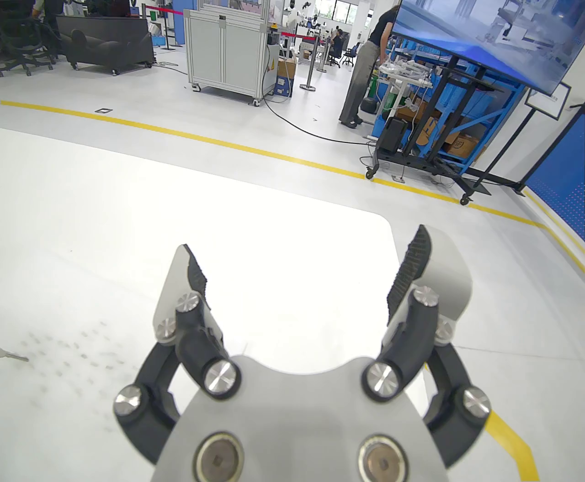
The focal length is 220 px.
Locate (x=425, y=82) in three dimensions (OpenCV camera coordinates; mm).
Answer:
(1269, -1521, 2200)

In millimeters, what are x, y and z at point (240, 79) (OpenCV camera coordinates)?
(-789, -1979, 2774)

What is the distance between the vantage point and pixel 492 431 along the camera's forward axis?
0.768m

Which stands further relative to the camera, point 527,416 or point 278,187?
point 278,187

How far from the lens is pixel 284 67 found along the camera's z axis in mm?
3264

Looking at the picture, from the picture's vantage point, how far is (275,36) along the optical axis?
2785 mm

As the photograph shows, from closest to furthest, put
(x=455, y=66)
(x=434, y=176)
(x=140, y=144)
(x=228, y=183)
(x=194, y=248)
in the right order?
(x=194, y=248), (x=228, y=183), (x=455, y=66), (x=140, y=144), (x=434, y=176)

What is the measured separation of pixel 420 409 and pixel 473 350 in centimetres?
110.0

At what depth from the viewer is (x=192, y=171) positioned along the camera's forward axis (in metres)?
0.430

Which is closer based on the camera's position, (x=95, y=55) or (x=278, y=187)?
(x=278, y=187)

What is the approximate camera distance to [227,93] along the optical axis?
3.121m

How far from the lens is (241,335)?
24.1 cm

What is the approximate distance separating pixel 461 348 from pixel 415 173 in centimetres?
181.1

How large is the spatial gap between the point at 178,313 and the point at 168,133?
251.0 centimetres

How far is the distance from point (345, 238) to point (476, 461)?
102.7cm

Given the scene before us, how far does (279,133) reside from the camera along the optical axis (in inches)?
97.69

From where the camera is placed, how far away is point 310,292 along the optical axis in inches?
11.70

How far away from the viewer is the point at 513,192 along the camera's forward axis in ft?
7.782

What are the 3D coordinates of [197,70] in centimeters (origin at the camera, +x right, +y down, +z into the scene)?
(-135.4, -209.2, 272.5)

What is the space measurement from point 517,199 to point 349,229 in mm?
2898

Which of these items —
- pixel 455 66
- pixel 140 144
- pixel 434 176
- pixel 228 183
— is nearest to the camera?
pixel 228 183

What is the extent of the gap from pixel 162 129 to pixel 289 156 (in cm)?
128.2

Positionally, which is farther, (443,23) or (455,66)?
(455,66)
